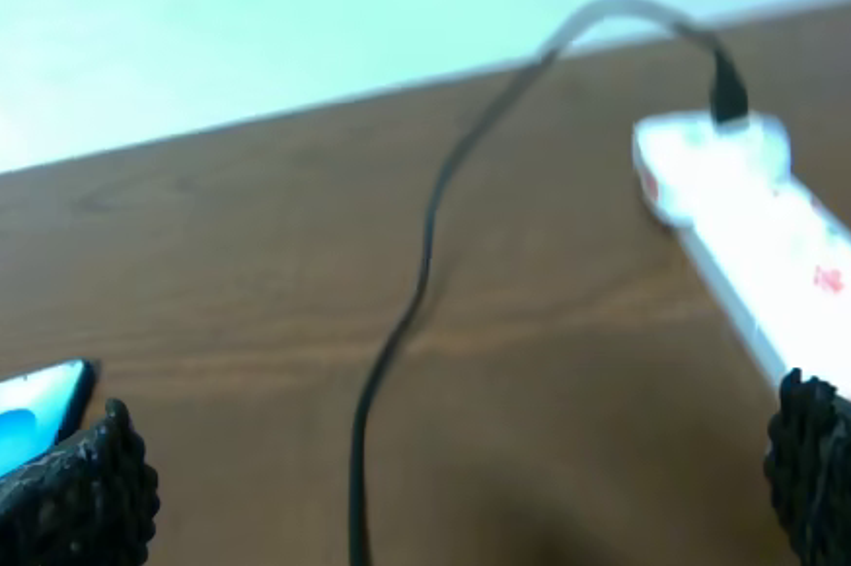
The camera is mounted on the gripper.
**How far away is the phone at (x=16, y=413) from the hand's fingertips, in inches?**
13

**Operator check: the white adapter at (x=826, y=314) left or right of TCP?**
right

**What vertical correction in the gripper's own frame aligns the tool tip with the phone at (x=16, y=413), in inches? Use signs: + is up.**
-6

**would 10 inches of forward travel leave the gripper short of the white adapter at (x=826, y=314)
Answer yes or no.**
no

